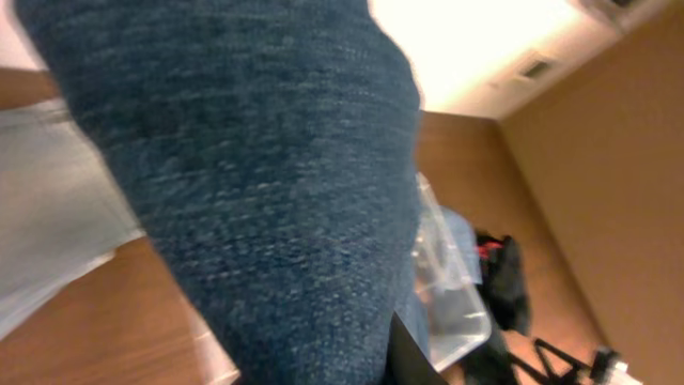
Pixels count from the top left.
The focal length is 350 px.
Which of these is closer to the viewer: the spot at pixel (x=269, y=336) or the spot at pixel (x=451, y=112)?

The spot at pixel (x=269, y=336).

